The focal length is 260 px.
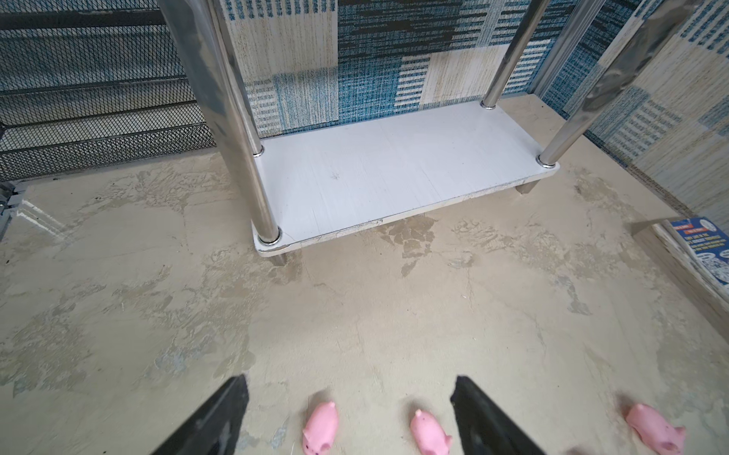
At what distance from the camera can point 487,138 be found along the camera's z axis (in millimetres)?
458

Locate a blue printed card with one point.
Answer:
(702, 248)

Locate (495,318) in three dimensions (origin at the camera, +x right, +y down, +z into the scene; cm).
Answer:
(20.0, 12.7, 34.9)

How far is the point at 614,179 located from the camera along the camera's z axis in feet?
1.669

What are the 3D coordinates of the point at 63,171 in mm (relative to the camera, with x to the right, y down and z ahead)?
(-512, -81, 455)

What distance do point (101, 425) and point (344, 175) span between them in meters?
0.392

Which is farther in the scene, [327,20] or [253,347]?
[327,20]

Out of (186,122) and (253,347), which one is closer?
(253,347)

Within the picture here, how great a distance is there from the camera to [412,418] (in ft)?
0.932

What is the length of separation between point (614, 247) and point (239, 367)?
1.947ft

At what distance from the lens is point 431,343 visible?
328 millimetres

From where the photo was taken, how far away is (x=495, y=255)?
0.403 meters

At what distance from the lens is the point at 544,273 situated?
38.9cm

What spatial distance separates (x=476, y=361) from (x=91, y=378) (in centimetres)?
45.6

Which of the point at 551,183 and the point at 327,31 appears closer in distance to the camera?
the point at 327,31

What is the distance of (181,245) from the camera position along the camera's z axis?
39.0 cm

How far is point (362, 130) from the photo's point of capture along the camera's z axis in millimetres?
454

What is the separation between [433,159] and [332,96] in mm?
265
